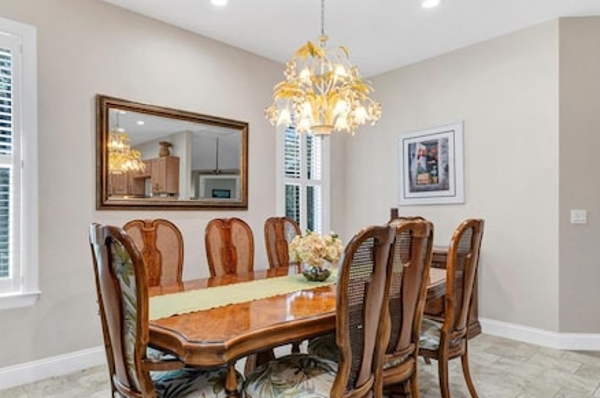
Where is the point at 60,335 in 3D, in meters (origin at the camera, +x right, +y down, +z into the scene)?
(-1.74, 1.00, 2.82)

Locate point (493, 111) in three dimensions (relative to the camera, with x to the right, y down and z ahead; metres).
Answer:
(1.82, -0.82, 4.14)

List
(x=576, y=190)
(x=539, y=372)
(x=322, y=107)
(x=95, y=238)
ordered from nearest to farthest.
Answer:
(x=95, y=238), (x=322, y=107), (x=539, y=372), (x=576, y=190)

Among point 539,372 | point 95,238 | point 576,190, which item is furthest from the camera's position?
point 576,190

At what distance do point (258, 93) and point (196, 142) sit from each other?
97 centimetres

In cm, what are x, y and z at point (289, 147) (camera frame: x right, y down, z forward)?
(-13, -58, 467)

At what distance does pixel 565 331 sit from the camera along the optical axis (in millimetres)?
3688

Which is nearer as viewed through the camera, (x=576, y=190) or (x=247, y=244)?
(x=247, y=244)

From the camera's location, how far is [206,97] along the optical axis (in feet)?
12.6

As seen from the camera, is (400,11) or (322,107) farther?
(400,11)

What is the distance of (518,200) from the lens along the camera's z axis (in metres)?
3.96

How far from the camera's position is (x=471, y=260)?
2379mm

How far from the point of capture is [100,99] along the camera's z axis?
3070 millimetres

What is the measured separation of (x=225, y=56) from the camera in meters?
4.02

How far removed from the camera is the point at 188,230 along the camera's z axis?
3.66 meters

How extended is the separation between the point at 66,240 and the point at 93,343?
836 millimetres

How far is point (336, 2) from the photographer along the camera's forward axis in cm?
333

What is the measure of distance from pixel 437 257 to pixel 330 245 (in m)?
1.85

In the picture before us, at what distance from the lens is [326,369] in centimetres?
174

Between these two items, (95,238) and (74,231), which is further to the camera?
(74,231)

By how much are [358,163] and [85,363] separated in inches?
146

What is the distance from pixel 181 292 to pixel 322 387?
97 centimetres

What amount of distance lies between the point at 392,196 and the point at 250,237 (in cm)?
231
